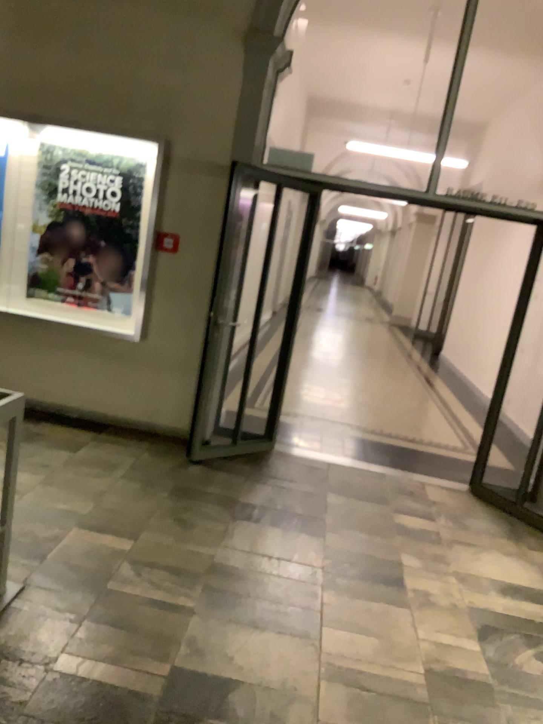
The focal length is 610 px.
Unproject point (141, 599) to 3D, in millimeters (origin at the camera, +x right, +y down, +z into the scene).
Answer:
(-577, 1097, 2715)

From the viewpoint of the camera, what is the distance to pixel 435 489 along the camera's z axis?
15.2 feet

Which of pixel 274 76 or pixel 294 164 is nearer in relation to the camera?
pixel 274 76

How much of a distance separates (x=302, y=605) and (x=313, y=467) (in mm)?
1846

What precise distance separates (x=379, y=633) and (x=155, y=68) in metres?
3.92

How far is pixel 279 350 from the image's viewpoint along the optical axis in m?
4.85

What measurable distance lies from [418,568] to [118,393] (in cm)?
261

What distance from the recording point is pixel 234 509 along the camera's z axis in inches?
149

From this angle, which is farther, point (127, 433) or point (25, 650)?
point (127, 433)

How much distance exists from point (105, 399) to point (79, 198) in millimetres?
1552

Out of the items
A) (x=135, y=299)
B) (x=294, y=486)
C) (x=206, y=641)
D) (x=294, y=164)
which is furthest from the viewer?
(x=294, y=164)

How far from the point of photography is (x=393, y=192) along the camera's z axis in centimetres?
448

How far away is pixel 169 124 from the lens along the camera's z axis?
4.41 m

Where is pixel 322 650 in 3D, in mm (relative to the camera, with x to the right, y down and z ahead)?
(222, 1270, 2605)

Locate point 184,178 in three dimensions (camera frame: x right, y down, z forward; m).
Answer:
(-0.63, -1.29, 4.45)

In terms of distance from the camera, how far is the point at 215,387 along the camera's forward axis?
4.35 meters

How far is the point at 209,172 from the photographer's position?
4441 mm

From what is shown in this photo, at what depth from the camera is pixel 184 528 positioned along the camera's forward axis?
11.2ft

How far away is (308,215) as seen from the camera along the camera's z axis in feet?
15.7

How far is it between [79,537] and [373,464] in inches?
101

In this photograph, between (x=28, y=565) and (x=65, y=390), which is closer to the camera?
(x=28, y=565)

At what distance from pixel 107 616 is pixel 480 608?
1884 mm

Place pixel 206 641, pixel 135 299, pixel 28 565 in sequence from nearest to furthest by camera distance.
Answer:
pixel 206 641 < pixel 28 565 < pixel 135 299
